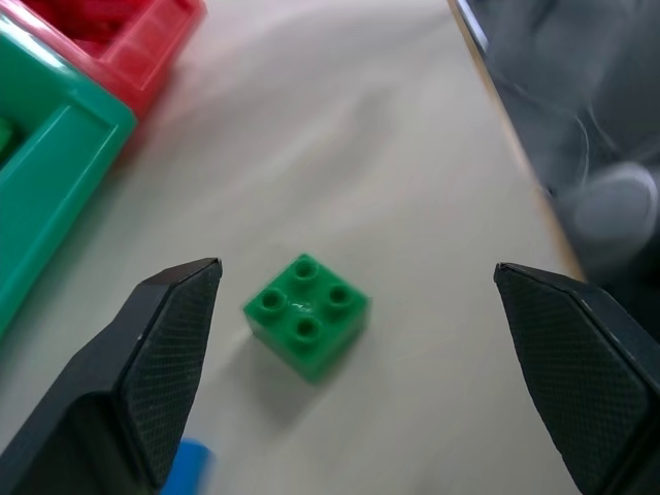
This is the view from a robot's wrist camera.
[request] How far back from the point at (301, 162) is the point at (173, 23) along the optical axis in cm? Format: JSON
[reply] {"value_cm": 3.9}
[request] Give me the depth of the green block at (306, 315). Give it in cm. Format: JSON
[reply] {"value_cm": 13.9}
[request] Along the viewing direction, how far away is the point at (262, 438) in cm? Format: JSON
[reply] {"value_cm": 12.9}
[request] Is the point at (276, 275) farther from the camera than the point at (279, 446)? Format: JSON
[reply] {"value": true}
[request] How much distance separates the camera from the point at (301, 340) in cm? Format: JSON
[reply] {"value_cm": 13.2}
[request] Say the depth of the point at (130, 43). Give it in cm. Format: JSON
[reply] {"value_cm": 21.8}
